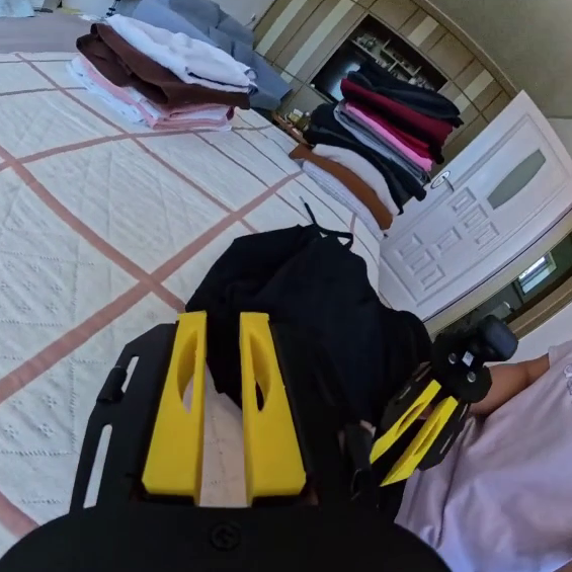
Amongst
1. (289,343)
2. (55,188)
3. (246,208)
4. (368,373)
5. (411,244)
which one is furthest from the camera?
(411,244)

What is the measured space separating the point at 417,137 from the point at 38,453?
905 mm

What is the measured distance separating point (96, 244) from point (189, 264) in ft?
0.290

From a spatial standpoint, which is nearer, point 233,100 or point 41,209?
point 41,209

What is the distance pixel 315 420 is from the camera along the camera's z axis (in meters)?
0.076

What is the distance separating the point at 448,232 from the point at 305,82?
2569 millimetres

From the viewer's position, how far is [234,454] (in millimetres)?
170

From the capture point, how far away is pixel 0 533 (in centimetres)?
5.0

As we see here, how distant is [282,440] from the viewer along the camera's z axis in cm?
6.9

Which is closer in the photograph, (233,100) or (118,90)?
(118,90)

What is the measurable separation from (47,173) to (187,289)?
190 mm

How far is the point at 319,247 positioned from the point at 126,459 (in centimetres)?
35.6

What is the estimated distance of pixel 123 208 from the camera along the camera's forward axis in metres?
0.244

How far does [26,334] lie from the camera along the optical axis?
4.75 inches

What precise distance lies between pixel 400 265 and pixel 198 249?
8.157ft

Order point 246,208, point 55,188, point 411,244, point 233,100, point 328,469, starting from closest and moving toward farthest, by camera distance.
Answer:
point 328,469
point 55,188
point 246,208
point 233,100
point 411,244

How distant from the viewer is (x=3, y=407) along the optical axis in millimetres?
89

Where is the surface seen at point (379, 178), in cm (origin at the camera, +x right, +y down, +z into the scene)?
(27.3, -30.2, 77.9)

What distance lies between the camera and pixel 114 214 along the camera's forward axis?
9.15 inches

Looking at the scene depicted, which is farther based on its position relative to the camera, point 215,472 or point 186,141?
point 186,141

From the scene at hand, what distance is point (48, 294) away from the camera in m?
0.145

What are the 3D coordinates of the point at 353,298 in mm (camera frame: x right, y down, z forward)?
(89, 15, 373)

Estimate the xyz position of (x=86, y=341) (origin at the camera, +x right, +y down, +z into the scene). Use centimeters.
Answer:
(-12.5, 3.4, 14.7)
